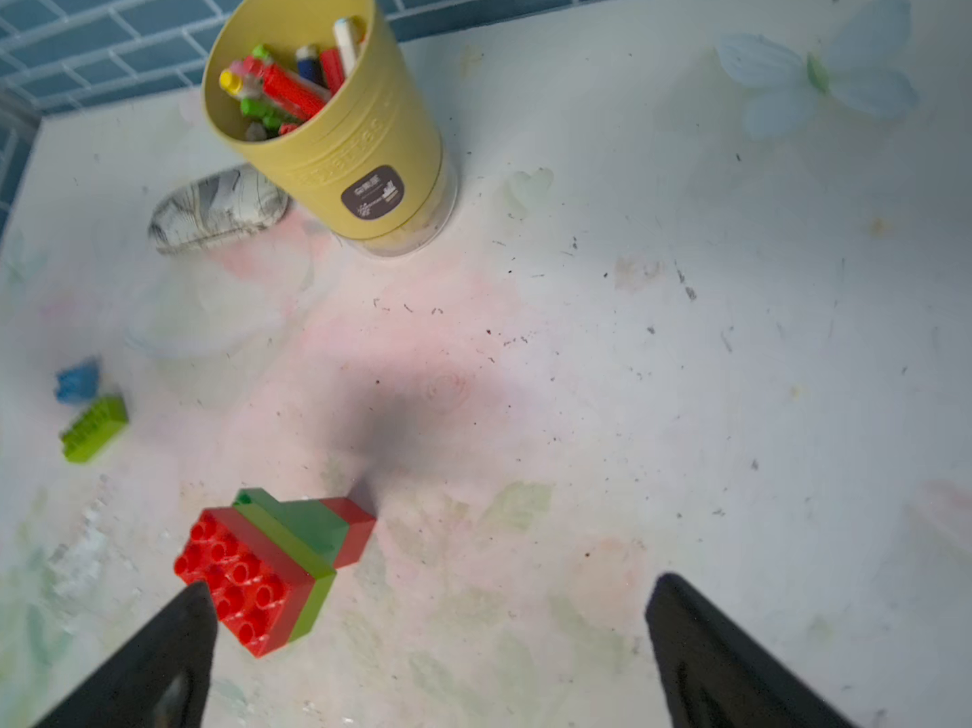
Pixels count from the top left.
In gripper coordinates, the offset from the fingertips to the yellow cup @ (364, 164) is 0.038 m to the left, 0.050 m up and 0.226 m forward.
